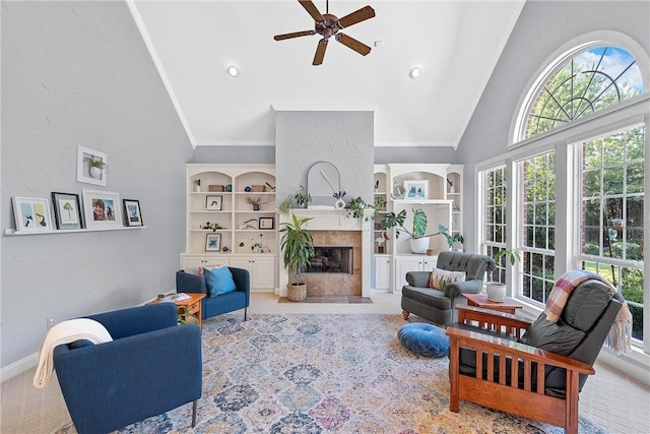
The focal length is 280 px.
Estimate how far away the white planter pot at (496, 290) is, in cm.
279.5
